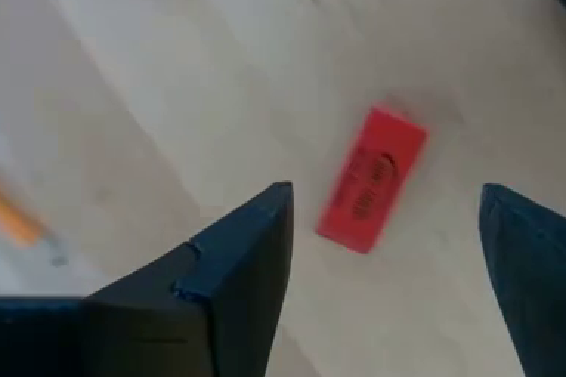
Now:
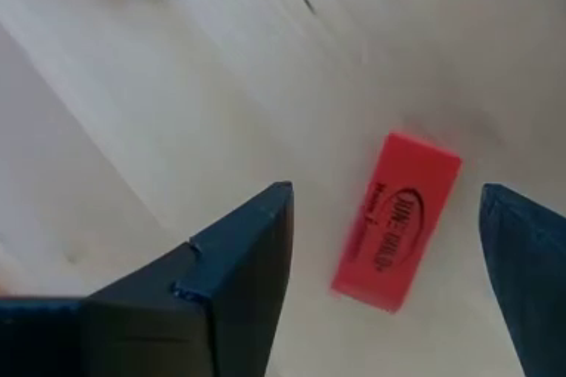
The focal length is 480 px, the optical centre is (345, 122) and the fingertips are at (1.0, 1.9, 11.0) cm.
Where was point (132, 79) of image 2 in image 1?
[159, 49]
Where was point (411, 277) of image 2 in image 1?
[383, 224]
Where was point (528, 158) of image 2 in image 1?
[482, 134]
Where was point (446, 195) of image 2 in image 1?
[414, 160]
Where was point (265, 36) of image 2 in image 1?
[274, 20]
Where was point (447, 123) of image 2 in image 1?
[418, 102]
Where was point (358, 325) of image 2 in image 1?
[338, 267]
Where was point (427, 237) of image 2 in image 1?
[397, 192]
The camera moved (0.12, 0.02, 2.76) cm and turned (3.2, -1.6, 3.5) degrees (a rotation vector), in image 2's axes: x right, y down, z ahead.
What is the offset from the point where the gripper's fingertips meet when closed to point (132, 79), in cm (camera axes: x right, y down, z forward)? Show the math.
Match in image 1: (159, 49)
Lens distortion: small
Corrected for the turn = (159, 49) rotated by (-3.2, 1.6, -3.5) degrees = (172, 88)
Parallax in x = 172 - 132 = 40 px
Pixels from centre = 172 - 345 = -173 px
Depth = (focal length · move right - pixels from centre · move ahead) / parallax = (480 · 0.12 - (-173) · 2.76) / 40 = (57.6 - (-477.48)) / 40 = 535.08 / 40 = 13.4 cm
Right of the camera = (x - centre x) · depth / focal length = (132 - 345) · 13.4 / 480 = -5.9 cm
Down from the camera = (y - centre y) · depth / focal length = (79 - 122) · 13.4 / 480 = -1.2 cm
Offset = (right, down, depth) - fingertips = (-5.9, -1.2, 13.4) - (1.0, 1.9, 11.0) = (-6.9, -3.1, 2.4) cm
Between the fingers? no
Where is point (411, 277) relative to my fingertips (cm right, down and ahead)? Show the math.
Match in image 1: (383, 224)
Lens distortion: small
Corrected for the turn = (383, 224) rotated by (-3.2, 1.6, -3.5) degrees = (404, 250)
Parallax in y = 250 - 277 = -27 px
Pixels from centre = 250 - 122 = 128 px
Depth = (focal length · move down - pixels from centre · move ahead) / parallax = (480 · 0.02 - 128 · 2.76) / (-27) = (9.6 - 353.28) / (-27) = -343.68 / (-27) = 12.7 cm
Right of the camera = (x - centre x) · depth / focal length = (411 - 345) · 12.7 / 480 = 1.7 cm
Down from the camera = (y - centre y) · depth / focal length = (277 - 122) · 12.7 / 480 = 4.1 cm
Offset = (right, down, depth) - fingertips = (1.7, 4.1, 12.7) - (1.0, 1.9, 11.0) = (0.7, 2.2, 1.7) cm
Between the fingers? no
